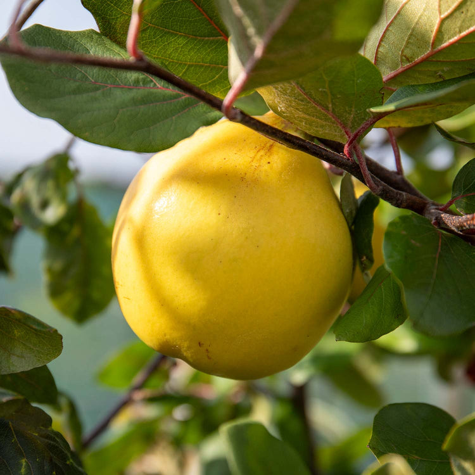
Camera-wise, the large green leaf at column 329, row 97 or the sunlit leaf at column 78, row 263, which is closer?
large green leaf

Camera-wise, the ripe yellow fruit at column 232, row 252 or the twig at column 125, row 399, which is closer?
ripe yellow fruit

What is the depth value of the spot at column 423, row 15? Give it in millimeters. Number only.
243

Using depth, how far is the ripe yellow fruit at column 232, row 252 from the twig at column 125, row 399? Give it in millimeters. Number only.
198

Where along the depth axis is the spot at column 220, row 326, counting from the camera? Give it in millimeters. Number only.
248

